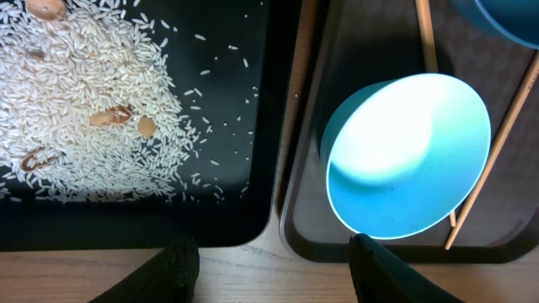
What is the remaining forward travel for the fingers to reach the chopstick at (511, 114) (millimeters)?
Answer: 157mm
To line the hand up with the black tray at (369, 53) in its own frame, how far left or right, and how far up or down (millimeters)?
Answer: Right 72mm; up 49mm
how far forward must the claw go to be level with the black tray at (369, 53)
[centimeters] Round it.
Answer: 14cm
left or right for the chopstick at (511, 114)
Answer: Right
